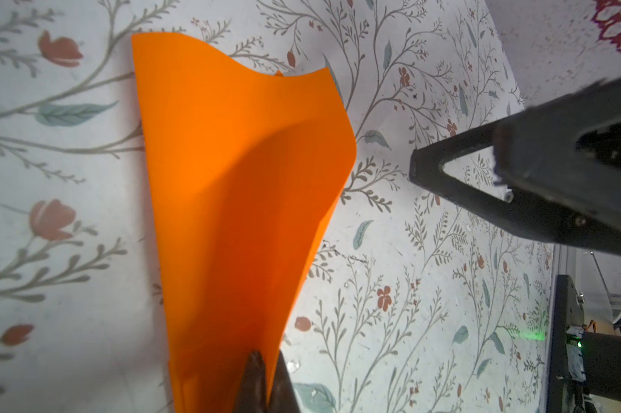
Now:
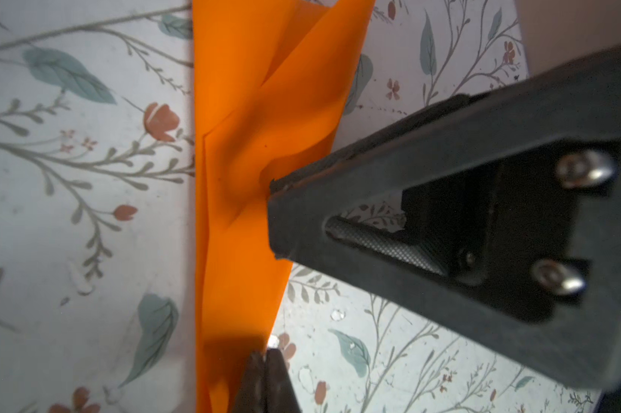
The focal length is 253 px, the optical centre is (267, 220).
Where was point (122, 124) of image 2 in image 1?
[1, 233]
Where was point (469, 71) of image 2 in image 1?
[373, 99]
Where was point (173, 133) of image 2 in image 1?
[69, 228]
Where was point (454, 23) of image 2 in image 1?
[351, 60]
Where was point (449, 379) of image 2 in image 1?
[416, 390]
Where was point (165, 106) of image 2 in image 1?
[55, 202]
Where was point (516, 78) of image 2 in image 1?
[415, 97]
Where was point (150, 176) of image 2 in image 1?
[46, 283]
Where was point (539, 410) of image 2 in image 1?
[502, 388]
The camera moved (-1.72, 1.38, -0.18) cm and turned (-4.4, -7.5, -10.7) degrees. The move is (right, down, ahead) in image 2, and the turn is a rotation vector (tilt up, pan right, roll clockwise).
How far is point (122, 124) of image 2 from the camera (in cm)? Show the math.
In image 1: (1, 233)
Lens distortion: small
Without the rotation = (1, 233) rotated by (4.4, 7.5, 10.7) degrees = (65, 172)
Disparity in x = 65 - 122 = -57 px
Pixels from centre = 65 - 267 = -202 px
Depth = (focal length * move right - pixels from centre * move ahead) / disparity = (253 * (-1.72) - (-202) * (-0.18)) / (-57) = (-435.16 - 36.36) / (-57) = -471.52 / (-57) = 8.3 cm
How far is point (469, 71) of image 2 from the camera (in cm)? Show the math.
In image 1: (373, 99)
Lens distortion: small, but non-square pixels can throw off triangulation
Depth by eye: about 15.8 cm
